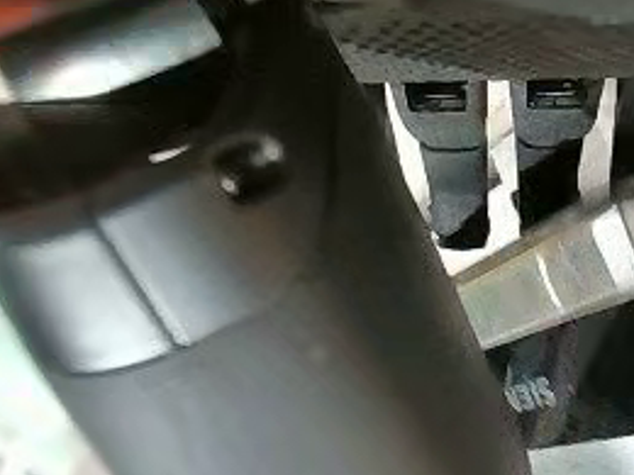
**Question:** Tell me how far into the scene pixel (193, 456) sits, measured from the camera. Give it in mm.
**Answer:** approx. 62 mm

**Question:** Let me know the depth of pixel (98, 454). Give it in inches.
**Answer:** approx. 2.8 in

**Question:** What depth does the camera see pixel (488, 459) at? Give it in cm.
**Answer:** approx. 7.1 cm

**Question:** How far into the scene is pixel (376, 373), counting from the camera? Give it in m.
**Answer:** approx. 0.061 m

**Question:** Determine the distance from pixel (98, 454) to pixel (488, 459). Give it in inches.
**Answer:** approx. 1.4 in

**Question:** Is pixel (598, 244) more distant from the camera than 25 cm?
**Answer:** no

